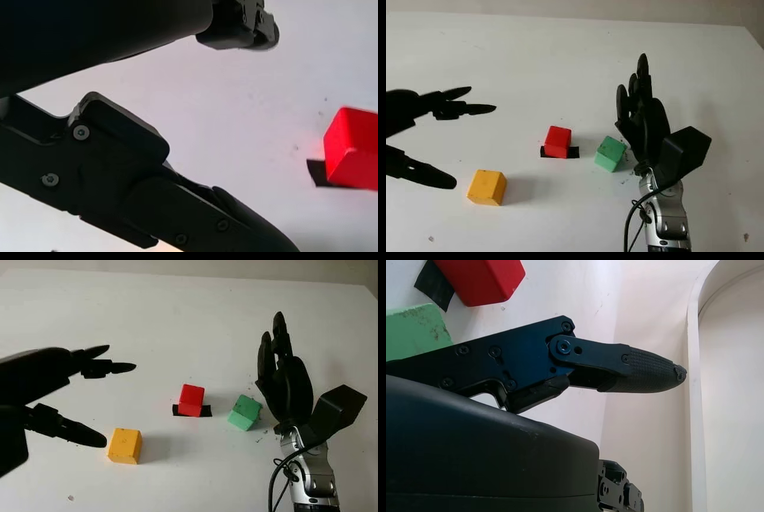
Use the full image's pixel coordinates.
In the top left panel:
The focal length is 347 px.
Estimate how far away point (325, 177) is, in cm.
29.2
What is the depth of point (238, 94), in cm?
34.6
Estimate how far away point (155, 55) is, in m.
0.377
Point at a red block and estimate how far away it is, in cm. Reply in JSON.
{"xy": [364, 149], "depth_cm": 25.7}
